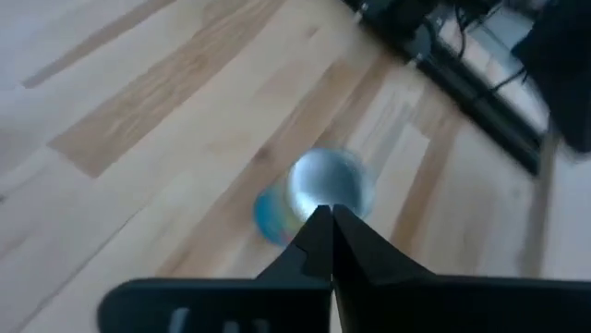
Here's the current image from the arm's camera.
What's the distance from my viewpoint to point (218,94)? 0.318 meters
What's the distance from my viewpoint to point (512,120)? 0.479 meters
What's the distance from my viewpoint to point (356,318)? 0.069 meters
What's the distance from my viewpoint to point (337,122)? 0.367 meters
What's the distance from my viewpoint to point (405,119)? 0.415 meters
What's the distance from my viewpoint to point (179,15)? 0.331 meters
